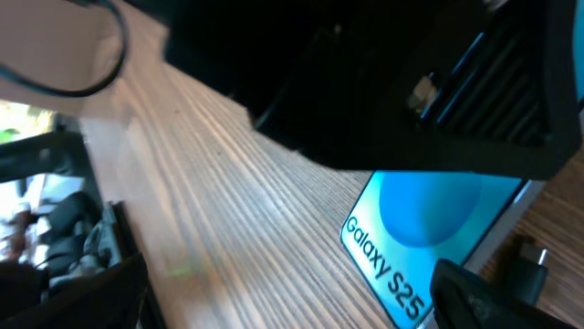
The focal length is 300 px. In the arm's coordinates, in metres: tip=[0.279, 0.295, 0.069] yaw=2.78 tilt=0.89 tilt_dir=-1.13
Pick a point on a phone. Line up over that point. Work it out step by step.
Phone: pixel (394, 245)
Going straight down, the gripper lands at: (392, 248)
Gap right in the picture ≈ 0.012 m
Gap up in the picture ≈ 0.005 m
Picture right, in the arm's axes = (cos(yaw), sin(yaw)) = (cos(2.78), sin(2.78)) = (-0.935, 0.354)
Picture up, in the arm's axes = (-sin(yaw), cos(yaw)) = (-0.354, -0.935)
Move = gap right × picture right + gap up × picture up = 0.012 × (-0.935, 0.354) + 0.005 × (-0.354, -0.935) = (-0.013, 0.000) m
Target = tip + move = (0.279, 0.295) + (-0.013, 0.000) = (0.266, 0.295) m
Distance to move = √((-0.013)² + 0.000²) = 0.013 m
Lined up before moving (within 0.02 m)? 0.013 < 0.02, so yes
